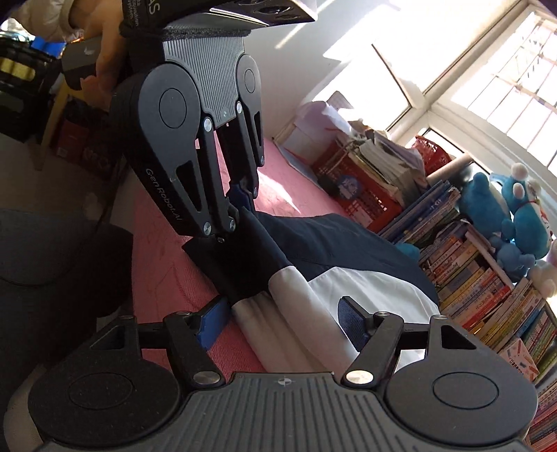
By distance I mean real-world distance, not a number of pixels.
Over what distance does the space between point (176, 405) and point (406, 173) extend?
2.313ft

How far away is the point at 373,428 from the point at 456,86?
123.1 cm

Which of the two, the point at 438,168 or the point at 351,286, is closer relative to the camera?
the point at 351,286

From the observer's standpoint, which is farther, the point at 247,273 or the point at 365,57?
the point at 365,57

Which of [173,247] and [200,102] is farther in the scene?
[173,247]

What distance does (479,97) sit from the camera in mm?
728

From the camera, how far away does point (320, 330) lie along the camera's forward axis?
0.449 feet

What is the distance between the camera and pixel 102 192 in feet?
3.158

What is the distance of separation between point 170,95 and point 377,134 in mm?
783

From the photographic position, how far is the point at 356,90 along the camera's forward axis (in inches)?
30.58

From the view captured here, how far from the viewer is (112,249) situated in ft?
0.969

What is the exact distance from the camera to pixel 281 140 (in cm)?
79.4

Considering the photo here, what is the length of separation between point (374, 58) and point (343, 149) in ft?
1.189

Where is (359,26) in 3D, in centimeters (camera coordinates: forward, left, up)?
(56.9, -22.8, 64.9)

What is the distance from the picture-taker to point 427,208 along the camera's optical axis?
0.616 m

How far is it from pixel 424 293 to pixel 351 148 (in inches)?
23.42

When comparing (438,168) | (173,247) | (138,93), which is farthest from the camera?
(438,168)

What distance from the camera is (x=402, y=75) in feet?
2.505

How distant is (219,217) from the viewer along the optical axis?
0.141 m

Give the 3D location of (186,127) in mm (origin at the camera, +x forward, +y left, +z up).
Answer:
(102, 44, 50)

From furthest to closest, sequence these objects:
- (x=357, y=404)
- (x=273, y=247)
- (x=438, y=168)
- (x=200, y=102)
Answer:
1. (x=438, y=168)
2. (x=273, y=247)
3. (x=200, y=102)
4. (x=357, y=404)

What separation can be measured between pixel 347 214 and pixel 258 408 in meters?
0.739

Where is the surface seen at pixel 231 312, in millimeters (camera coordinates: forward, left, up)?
(155, 33, -45)
